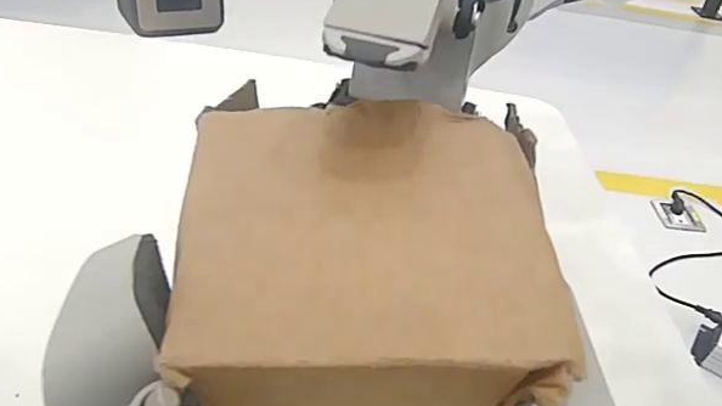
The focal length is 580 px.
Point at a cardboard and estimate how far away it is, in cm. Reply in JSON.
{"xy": [368, 289], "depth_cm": 10.6}
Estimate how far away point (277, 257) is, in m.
0.11
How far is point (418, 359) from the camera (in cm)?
9.7
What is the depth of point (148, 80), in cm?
49.7
